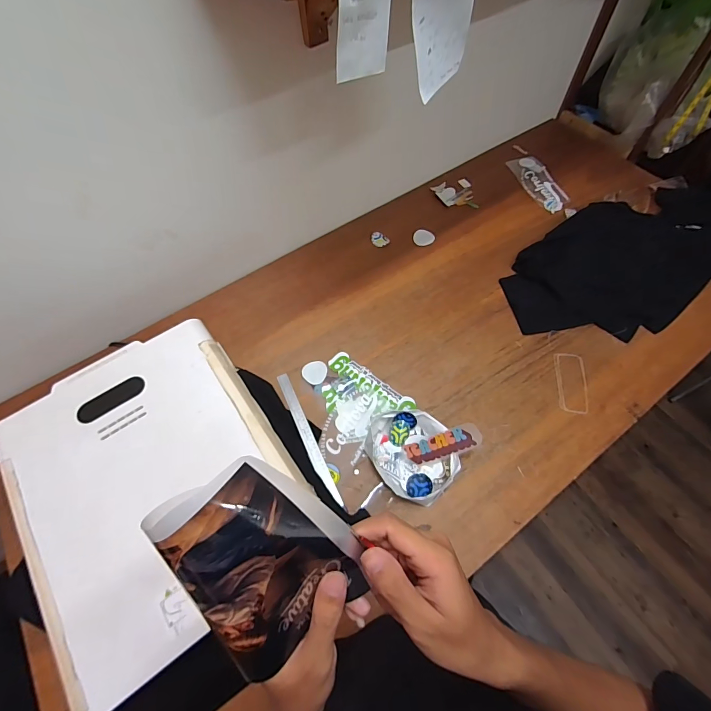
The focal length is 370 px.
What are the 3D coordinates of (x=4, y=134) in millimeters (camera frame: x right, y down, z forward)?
(-582, -367, 607)

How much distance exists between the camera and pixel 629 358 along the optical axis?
0.897m

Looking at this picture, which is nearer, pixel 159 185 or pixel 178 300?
pixel 159 185

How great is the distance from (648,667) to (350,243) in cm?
170.2

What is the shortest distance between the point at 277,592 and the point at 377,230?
1038mm

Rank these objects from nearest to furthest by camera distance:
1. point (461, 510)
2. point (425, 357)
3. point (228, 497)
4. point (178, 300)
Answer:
1. point (228, 497)
2. point (461, 510)
3. point (425, 357)
4. point (178, 300)

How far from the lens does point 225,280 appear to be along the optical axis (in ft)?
3.392

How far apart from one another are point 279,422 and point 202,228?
0.530 metres

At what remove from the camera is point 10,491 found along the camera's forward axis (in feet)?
1.984

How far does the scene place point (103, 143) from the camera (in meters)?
0.733

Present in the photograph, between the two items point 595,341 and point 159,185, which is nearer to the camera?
point 159,185

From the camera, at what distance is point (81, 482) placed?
0.605 m

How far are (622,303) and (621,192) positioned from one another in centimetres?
44.2

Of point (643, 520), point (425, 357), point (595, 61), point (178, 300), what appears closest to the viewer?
point (425, 357)

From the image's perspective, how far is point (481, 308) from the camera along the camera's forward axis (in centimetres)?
96.5

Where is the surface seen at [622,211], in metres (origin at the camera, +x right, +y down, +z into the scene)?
(0.791, -0.426, 1.083)

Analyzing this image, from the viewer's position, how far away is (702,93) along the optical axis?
3.402ft

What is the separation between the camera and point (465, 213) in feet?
3.720

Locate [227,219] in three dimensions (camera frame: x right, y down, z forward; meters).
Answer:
(-0.331, -0.352, 0.947)

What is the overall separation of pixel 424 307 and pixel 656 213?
2.644ft

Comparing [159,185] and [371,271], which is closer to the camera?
[159,185]

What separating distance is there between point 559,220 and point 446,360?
0.599m

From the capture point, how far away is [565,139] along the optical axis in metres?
1.327
